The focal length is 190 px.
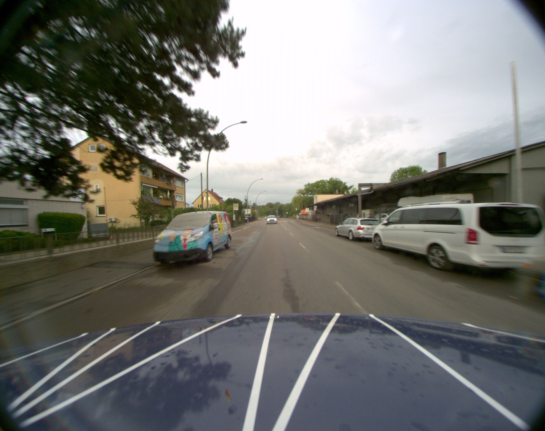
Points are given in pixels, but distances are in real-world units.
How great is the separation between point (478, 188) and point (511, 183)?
2068 millimetres

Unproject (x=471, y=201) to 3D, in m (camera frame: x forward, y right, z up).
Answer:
(13.79, 14.27, 1.20)

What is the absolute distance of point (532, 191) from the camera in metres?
12.2

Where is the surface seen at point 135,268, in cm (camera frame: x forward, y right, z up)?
(648, -469, -171)

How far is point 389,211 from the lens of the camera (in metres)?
21.4

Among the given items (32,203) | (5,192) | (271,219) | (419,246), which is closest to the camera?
(419,246)

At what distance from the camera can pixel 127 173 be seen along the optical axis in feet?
25.2

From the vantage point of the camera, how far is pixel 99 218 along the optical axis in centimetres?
2454

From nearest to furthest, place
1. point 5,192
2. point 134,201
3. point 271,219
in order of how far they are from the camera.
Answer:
1. point 5,192
2. point 134,201
3. point 271,219

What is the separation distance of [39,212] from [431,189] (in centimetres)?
3277

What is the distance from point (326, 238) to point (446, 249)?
8.77m

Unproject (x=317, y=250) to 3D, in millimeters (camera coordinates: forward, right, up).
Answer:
(8882, 2057, -1532)

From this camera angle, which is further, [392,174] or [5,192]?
[392,174]

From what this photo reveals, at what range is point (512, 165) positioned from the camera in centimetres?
1222

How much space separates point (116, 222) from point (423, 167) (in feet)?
186

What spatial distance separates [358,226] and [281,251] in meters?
5.14

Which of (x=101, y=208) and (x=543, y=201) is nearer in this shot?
(x=543, y=201)

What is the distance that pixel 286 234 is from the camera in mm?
16102

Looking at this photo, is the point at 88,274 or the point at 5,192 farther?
the point at 5,192

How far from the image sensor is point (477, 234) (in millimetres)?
4394

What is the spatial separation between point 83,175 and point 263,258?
736 cm

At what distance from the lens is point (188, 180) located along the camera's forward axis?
126 ft

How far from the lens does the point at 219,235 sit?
26.4ft
